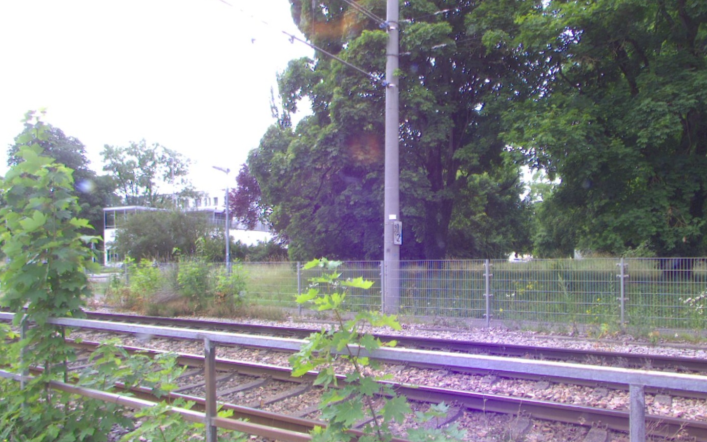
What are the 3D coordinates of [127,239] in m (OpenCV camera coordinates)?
(-11.57, 0.97, 27.08)

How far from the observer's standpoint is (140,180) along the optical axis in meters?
74.8

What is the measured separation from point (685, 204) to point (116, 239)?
85.5 ft

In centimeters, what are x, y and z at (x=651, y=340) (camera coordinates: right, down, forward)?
(509, 195, 807)

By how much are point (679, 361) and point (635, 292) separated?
21.6ft

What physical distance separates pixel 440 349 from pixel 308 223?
10.9 meters

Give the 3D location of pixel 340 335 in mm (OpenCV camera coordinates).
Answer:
(-243, 2116, 9597)

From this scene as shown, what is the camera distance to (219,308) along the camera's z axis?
44.5 ft

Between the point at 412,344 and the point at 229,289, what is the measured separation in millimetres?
6151

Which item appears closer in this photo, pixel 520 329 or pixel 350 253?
pixel 520 329

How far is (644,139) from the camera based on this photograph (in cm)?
1110

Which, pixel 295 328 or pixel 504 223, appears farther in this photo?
pixel 504 223

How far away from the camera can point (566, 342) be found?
862cm

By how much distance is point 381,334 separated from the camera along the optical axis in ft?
33.0

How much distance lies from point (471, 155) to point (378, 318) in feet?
18.6

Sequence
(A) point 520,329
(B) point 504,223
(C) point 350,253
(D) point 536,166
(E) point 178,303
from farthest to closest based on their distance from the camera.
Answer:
(B) point 504,223
(C) point 350,253
(E) point 178,303
(D) point 536,166
(A) point 520,329

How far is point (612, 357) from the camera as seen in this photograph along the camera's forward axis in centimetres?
674

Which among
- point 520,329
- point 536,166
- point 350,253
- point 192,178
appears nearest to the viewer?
point 520,329

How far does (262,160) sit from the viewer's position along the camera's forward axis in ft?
55.0

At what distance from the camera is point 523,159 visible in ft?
40.3

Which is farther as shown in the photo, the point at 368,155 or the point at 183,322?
the point at 368,155

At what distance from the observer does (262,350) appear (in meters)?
8.73

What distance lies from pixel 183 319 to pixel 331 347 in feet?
17.8
